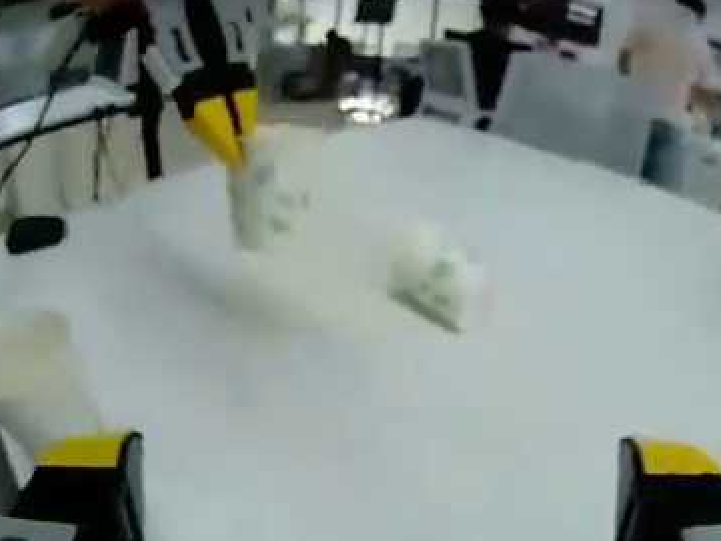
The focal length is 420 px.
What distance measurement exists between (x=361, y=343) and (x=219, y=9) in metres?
0.28

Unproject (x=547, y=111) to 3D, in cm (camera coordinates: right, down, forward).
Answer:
(50.9, -43.1, 102.3)

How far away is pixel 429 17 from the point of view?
4913 mm

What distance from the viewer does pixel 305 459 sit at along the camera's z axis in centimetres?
25.5

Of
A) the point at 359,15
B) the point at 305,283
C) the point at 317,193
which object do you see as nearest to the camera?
the point at 305,283

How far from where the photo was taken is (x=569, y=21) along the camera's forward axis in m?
2.30

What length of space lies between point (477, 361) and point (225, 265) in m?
0.28

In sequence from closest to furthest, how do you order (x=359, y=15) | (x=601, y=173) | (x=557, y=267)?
1. (x=557, y=267)
2. (x=601, y=173)
3. (x=359, y=15)

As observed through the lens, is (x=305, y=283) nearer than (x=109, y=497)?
No

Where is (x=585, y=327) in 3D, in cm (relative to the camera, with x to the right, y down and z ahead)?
(22.8, 6.0, 38.8)

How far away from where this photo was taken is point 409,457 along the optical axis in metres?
0.26

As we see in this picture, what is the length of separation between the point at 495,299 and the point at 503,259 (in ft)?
0.31

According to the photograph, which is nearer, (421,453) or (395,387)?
(421,453)

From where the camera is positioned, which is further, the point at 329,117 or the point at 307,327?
the point at 329,117

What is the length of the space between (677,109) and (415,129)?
1.72 m

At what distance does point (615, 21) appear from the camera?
11.477ft

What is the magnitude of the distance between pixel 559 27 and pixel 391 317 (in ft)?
9.46

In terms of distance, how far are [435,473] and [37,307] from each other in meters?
0.41

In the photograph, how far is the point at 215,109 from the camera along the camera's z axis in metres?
0.24

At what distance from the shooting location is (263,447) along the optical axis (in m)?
0.26

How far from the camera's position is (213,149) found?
0.833 feet

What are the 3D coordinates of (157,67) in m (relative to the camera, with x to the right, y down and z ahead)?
(-0.130, -0.127, 0.225)

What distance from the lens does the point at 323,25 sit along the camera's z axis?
525.1 centimetres
